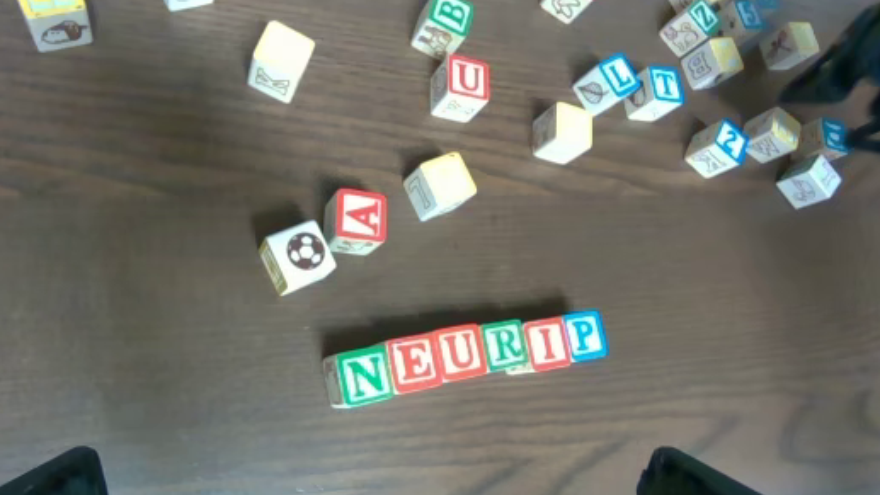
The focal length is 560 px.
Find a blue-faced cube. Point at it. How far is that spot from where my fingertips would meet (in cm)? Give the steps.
Where the fingertips would meet: pixel (363, 480), depth ~ 9.5 cm
Blue-faced cube: pixel (661, 96), depth ~ 42.5 cm
Ahead = object depth - fingertip depth = 42.5 - 9.5 = 33.0 cm
Right of the fingertips ~ 22.8 cm
Down from the fingertips ~ -18.0 cm
Distance = sqrt(ahead**2 + right**2 + down**2) = sqrt(33.0**2 + 22.8**2 + (-18.0)**2) = 44.0 cm
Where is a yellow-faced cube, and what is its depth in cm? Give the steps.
Location: (562, 125)
Opposite edges: (561, 102), (561, 164)
Span in pixels = 164 - 102 = 62 px
Actual span ~ 4.4 cm
Depth = focal length * actual span / span in pixels = 560 * 4.4 / 62 = 39.7 cm
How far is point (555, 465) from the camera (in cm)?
36.1
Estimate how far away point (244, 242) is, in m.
0.33
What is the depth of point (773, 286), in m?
0.47
